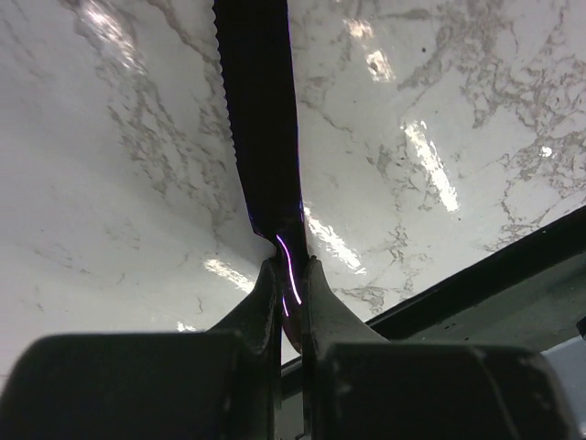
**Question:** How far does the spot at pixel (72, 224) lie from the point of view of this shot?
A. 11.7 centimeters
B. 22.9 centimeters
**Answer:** A

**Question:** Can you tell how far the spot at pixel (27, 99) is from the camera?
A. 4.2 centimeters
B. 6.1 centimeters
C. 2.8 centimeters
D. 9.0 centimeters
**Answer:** D

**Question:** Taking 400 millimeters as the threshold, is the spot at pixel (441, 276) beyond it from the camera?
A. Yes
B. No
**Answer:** B

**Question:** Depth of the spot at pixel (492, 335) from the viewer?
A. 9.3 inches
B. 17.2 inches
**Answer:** A

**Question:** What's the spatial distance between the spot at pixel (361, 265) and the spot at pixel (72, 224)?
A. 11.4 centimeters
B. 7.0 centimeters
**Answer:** A

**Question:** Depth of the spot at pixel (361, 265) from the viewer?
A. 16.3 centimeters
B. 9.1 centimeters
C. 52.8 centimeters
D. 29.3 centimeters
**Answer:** A

